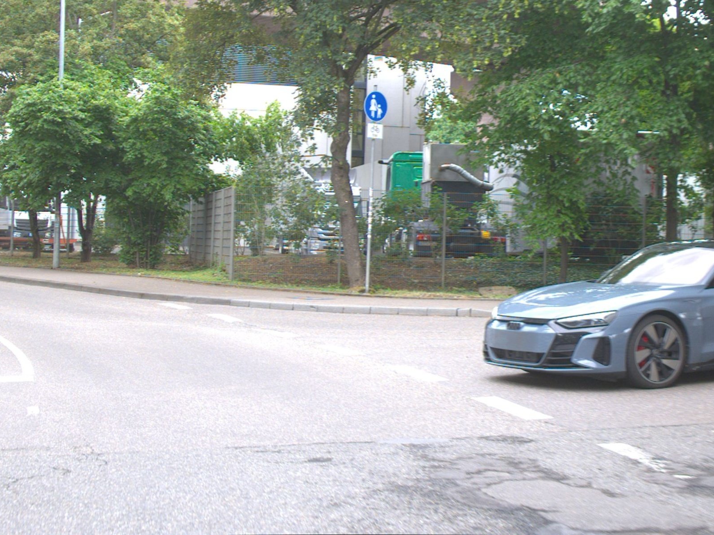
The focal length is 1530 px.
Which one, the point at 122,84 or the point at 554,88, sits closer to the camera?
the point at 554,88

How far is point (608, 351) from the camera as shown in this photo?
14205 millimetres

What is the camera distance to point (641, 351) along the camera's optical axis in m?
14.3

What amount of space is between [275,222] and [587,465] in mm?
28037

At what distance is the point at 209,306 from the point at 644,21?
985cm

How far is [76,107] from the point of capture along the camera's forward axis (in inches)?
1496

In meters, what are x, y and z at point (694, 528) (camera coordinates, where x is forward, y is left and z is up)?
(7.87, -1.73, -1.33)

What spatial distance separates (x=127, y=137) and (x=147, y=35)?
638cm

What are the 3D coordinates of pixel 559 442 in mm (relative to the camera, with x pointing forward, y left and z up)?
(11059, -1462, -1262)

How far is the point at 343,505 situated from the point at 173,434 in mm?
3345

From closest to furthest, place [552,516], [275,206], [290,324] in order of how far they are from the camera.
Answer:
[552,516] < [290,324] < [275,206]

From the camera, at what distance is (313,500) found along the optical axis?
8.70 m

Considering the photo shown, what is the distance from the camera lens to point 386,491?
898 centimetres

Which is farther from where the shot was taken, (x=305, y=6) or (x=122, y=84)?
(x=122, y=84)

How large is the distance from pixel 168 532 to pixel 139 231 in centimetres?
3440

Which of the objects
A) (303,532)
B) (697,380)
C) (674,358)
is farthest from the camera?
(697,380)

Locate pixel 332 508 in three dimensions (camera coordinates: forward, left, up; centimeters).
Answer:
(848, 13, -133)

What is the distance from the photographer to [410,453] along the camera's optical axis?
10.7 metres

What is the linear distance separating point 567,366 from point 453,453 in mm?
3988

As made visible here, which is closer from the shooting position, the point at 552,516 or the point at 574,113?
the point at 552,516

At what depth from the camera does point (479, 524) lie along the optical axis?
8.03 metres

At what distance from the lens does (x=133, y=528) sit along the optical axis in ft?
26.0

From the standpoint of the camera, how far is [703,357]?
1460 centimetres
